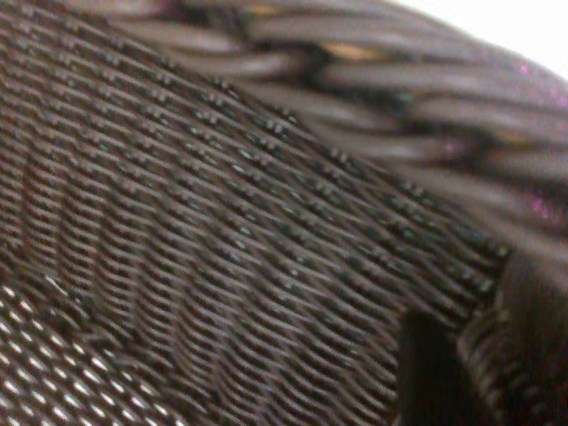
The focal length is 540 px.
Is the point at 448,406 nearer than 20 centimetres to the camera or not? Reply YES or NO.
=> YES
Is the point at 458,381 nearer than 20 centimetres to the camera or not? Reply YES or NO.
=> YES
Is the point at 457,398 nearer than 5 centimetres to the camera or not? Reply YES or NO.
=> NO
